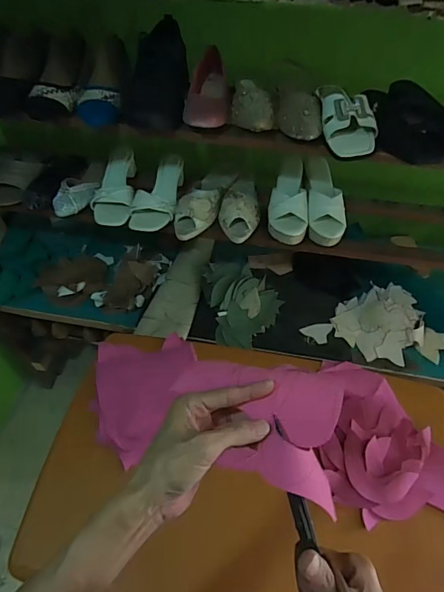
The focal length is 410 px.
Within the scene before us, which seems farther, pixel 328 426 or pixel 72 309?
pixel 72 309

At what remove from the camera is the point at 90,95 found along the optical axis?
0.710 meters

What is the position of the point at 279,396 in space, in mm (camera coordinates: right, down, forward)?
(56, 97, 397)

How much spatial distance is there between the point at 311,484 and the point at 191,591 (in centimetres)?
37.4

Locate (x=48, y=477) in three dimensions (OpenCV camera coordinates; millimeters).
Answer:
(-297, 311, 697)

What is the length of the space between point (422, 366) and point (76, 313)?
34.01 inches

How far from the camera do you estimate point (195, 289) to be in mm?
1035

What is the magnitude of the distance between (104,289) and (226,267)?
0.334 m

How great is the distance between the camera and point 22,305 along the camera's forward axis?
1.057m

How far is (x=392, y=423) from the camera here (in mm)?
768

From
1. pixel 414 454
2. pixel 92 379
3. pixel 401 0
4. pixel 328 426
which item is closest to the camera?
pixel 328 426

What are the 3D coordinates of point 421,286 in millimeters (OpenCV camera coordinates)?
(535, -27, 1095)

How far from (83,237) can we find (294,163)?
62.5cm

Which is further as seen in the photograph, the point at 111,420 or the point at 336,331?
the point at 336,331

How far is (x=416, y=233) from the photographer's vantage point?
3.887 feet

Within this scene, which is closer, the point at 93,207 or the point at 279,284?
the point at 93,207

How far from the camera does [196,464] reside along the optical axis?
341 millimetres

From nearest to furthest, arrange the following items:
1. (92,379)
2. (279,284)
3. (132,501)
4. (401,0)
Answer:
1. (132,501)
2. (401,0)
3. (92,379)
4. (279,284)

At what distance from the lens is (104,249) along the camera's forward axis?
1.164 m

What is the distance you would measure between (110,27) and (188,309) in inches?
24.27

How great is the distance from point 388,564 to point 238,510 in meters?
0.250

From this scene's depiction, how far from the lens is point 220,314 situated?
1009 millimetres

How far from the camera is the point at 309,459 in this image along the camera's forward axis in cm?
38.3
